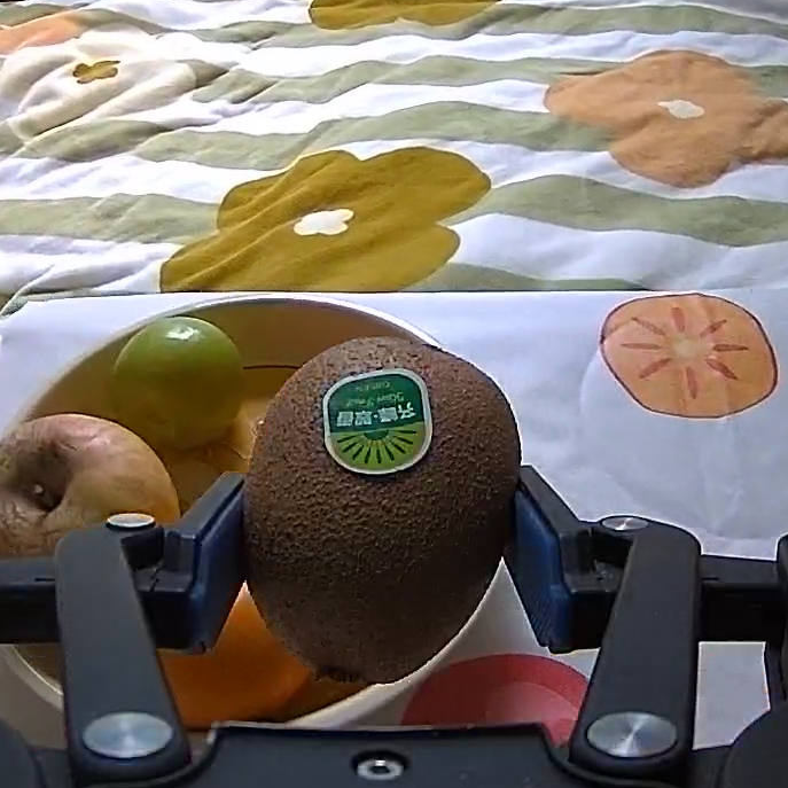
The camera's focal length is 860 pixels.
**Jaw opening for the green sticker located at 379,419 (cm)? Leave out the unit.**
1.7

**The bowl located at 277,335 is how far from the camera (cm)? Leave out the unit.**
35.8

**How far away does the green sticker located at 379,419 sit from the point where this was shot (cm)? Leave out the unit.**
13.2

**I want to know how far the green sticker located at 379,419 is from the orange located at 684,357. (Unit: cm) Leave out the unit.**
26.6

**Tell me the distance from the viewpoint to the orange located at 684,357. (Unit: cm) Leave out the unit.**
36.1

